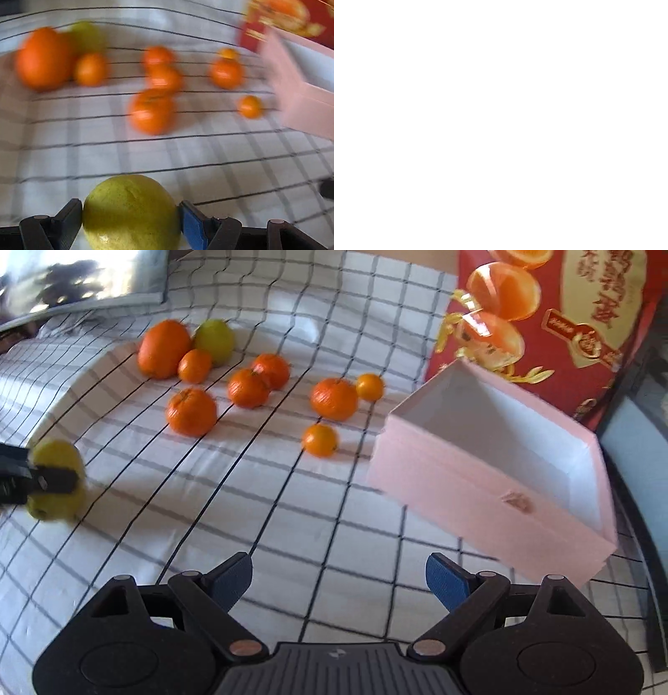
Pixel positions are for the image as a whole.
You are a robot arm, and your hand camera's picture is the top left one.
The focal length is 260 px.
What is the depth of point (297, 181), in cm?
22.9
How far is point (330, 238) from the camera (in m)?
0.18
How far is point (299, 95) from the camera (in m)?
0.26
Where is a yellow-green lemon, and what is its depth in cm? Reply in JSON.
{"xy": [131, 232], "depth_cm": 12.0}
